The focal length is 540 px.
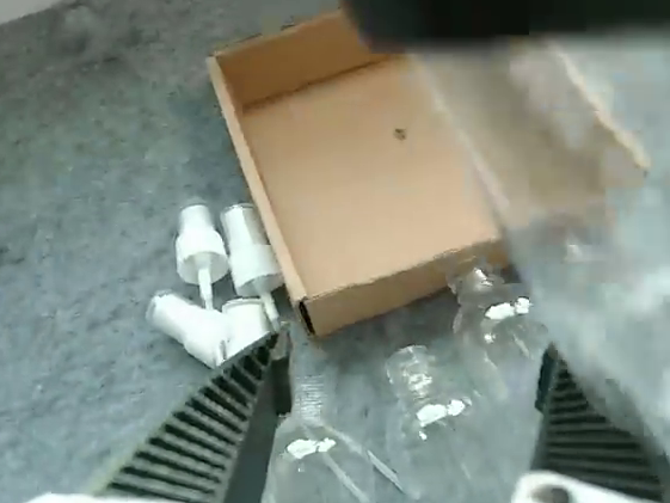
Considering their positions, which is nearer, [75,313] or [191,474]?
[191,474]

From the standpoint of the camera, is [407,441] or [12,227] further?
[12,227]

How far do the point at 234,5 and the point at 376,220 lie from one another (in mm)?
192

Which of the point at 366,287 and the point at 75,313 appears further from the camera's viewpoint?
the point at 75,313

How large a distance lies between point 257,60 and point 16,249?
0.522 ft

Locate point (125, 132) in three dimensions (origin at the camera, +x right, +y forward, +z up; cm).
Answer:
(-12.0, 31.0, 6.9)

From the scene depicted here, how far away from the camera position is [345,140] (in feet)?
0.951

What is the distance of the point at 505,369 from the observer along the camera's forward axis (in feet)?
0.735

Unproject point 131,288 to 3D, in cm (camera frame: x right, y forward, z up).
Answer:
(-9.8, 25.9, -1.8)

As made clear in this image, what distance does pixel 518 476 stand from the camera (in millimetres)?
204

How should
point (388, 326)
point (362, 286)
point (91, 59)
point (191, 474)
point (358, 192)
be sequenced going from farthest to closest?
point (91, 59), point (358, 192), point (388, 326), point (362, 286), point (191, 474)

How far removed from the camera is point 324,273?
0.252m

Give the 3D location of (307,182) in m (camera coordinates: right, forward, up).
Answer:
(-0.014, 0.279, 0.036)

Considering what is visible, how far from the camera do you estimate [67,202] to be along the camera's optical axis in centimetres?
28.9

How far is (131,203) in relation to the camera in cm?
28.5

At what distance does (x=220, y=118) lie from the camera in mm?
309

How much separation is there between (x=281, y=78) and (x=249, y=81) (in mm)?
19

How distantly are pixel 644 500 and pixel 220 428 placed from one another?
0.067 meters

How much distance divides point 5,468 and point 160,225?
12.8 cm

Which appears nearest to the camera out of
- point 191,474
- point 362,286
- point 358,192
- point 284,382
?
point 191,474

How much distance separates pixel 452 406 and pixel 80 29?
332 mm

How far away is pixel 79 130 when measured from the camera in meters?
0.314

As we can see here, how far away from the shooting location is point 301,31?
28.3cm
